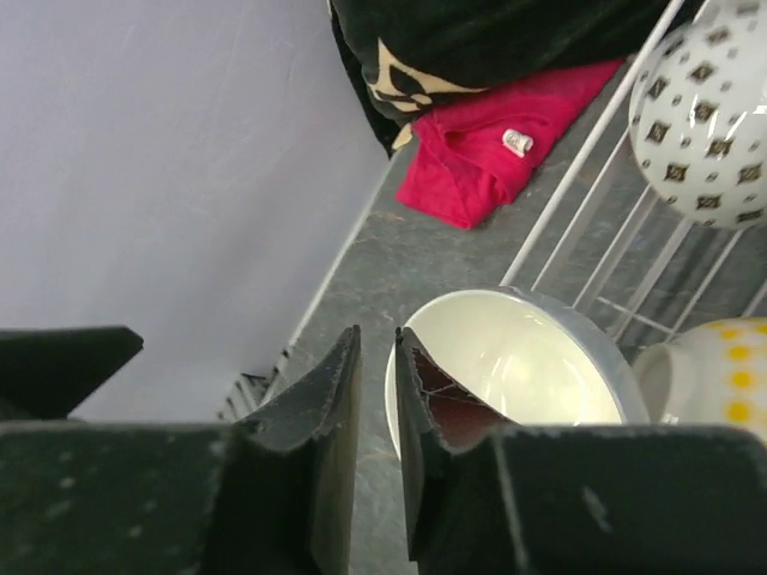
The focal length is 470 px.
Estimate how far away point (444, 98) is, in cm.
48.0
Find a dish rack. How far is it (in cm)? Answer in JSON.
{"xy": [651, 274], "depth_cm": 33.3}
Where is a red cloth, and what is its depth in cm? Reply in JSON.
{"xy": [464, 174], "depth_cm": 46.2}
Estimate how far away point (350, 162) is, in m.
0.660
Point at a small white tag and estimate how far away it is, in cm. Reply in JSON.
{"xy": [518, 143], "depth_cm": 42.0}
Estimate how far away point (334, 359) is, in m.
0.111
